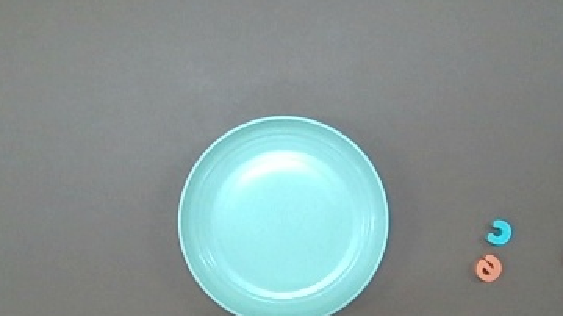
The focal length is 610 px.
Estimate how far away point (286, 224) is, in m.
0.588
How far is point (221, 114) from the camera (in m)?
0.582
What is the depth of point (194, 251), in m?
0.576
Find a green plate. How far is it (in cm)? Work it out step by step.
Location: (283, 219)
Edges: (209, 147), (357, 295)
Size in pixels = √((357 - 209)² + (295 - 147)²) = 209 px
Actual size ≈ 19.7 cm
Distance = focal length · actual size / size in pixels = 610 · 19.7 / 209 = 57.5 cm
